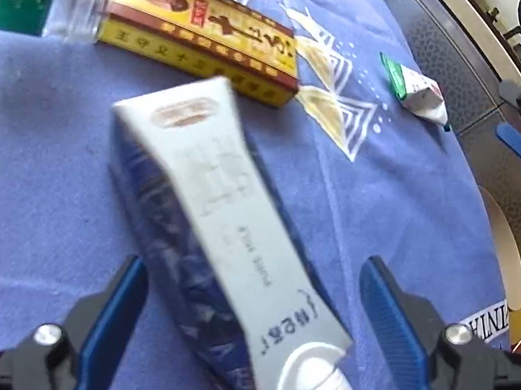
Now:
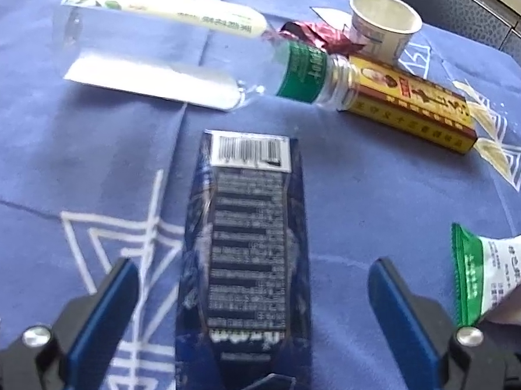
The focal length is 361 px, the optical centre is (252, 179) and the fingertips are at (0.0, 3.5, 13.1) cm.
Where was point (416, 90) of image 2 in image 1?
[217, 17]
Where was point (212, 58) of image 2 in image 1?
out of view
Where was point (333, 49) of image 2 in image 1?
out of view
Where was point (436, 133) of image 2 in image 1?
[235, 78]
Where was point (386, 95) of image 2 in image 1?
[162, 22]
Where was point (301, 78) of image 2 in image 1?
[17, 3]
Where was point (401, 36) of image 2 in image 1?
out of view
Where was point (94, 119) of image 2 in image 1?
out of view
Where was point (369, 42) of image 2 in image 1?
out of view
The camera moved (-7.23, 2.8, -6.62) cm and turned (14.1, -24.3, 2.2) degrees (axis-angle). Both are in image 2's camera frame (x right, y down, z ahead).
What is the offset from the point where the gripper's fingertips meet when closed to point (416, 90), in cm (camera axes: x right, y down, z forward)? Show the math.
Same point in image 1: (217, 17)
Lens distortion: too large to triangulate
Depth ~ 27.3 cm
Right of the camera ~ 13.7 cm
Down from the camera ~ -7.4 cm
From the fingertips = (right, down, depth) - fingertips = (13.7, -7.4, 27.3) - (0.0, 3.5, 13.1) = (13.7, -10.9, 14.2) cm
Would closing now pinch that exact spot? no
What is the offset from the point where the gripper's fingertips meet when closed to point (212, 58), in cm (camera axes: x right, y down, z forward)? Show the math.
Same point in image 1: out of view, so can't triangulate
Depth ~ 27.4 cm
Right of the camera ~ -3.2 cm
Down from the camera ~ -9.6 cm
From the fingertips = (right, down, depth) - fingertips = (-3.2, -9.6, 27.4) - (0.0, 3.5, 13.1) = (-3.2, -13.1, 14.3) cm
Would closing now pinch that exact spot? no
